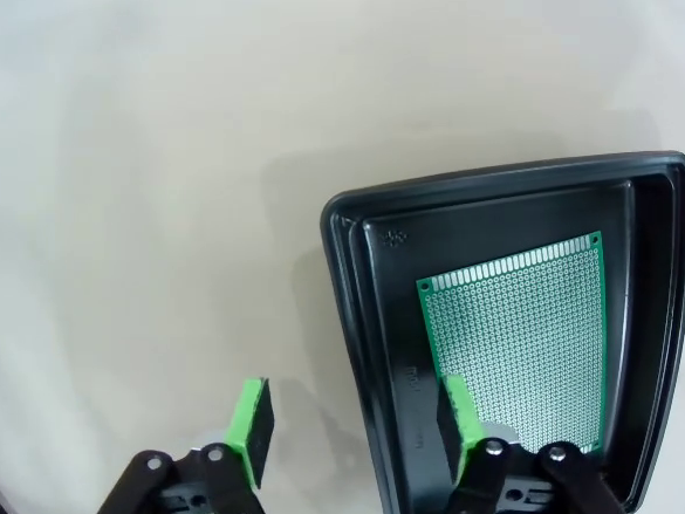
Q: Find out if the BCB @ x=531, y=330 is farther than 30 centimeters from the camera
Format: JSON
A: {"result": false}
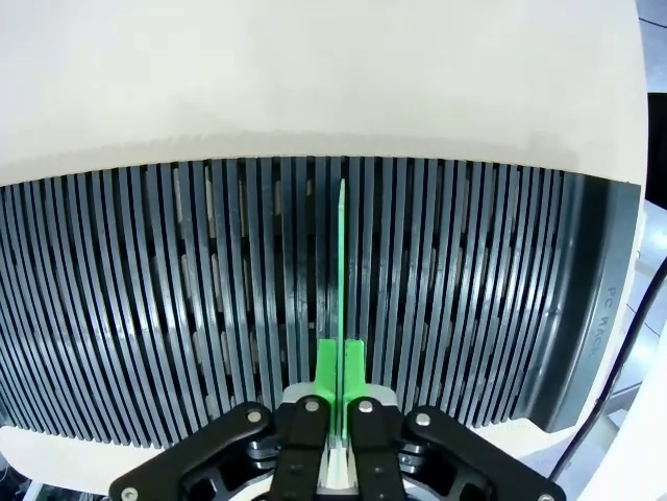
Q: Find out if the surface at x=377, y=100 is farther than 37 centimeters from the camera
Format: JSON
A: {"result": false}
